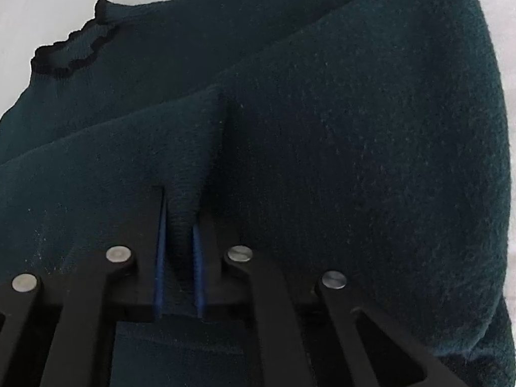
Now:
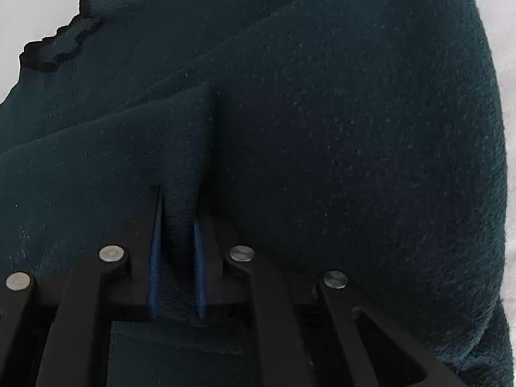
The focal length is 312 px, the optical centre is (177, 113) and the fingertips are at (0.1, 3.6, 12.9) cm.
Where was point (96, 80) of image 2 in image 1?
[115, 90]
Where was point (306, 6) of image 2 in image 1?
[331, 27]
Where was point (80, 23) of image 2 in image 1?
[94, 29]
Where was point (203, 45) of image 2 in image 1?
[229, 55]
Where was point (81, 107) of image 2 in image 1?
[98, 116]
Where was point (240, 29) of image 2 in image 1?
[267, 42]
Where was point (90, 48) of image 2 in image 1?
[106, 55]
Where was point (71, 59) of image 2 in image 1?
[86, 66]
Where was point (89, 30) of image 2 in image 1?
[105, 37]
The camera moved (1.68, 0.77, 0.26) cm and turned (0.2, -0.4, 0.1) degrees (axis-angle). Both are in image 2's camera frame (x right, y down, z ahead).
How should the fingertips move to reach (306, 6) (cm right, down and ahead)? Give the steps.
In image 1: (331, 27)
Lens distortion: too large to triangulate
Estimated depth ~ 11.2 cm
Right of the camera ~ 5.2 cm
Down from the camera ~ -4.3 cm
From the fingertips = (right, down, depth) - fingertips = (5.2, -4.3, 11.2) - (0.1, 3.6, 12.9) = (5.1, -7.9, -1.7) cm
If I closed now, would that point be between the fingertips? no
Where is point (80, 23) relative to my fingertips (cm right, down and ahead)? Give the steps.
In image 1: (94, 29)
Lens distortion: too large to triangulate
Estimated depth ~ 22.3 cm
Right of the camera ~ -7.4 cm
Down from the camera ~ -6.9 cm
From the fingertips = (right, down, depth) - fingertips = (-7.4, -6.9, 22.3) - (0.1, 3.6, 12.9) = (-7.5, -10.5, 9.4) cm
If I closed now, would that point be between the fingertips? no
